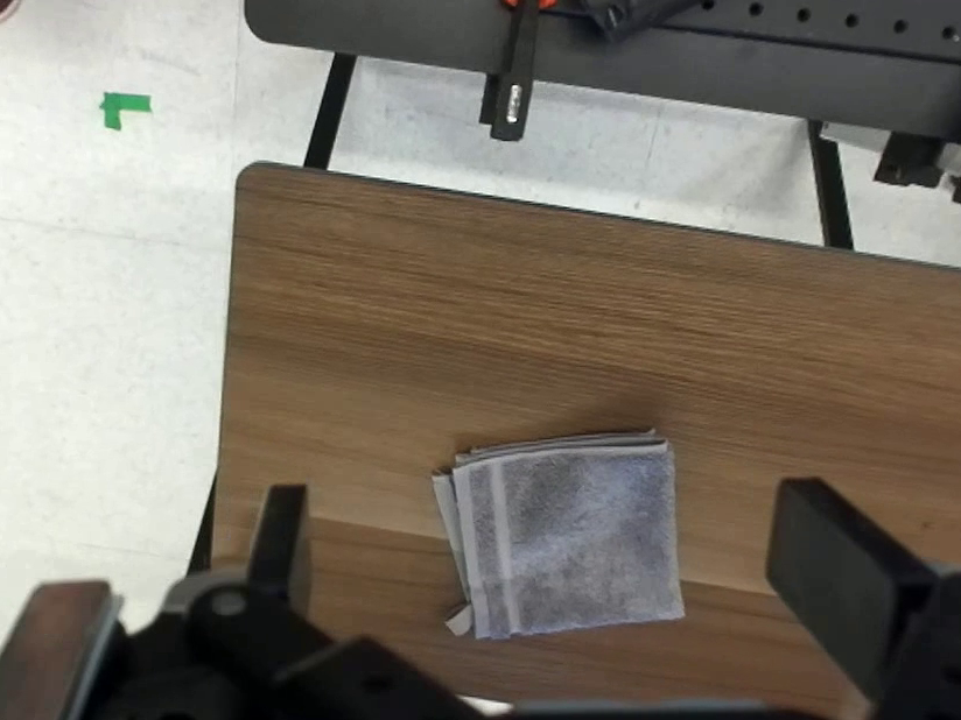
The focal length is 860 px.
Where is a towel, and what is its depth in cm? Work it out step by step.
Location: (556, 505)
Edge pixels: (451, 545), (673, 524)
Size in pixels = √((673 − 451)² + (545 − 524)²) = 223 px
Actual size ≈ 18.2 cm
Depth = focal length × actual size / size in pixels = 860 × 18.2 / 223 = 70.2 cm
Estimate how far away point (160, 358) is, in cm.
152.9
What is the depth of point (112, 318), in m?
1.506
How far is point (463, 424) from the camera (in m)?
0.683
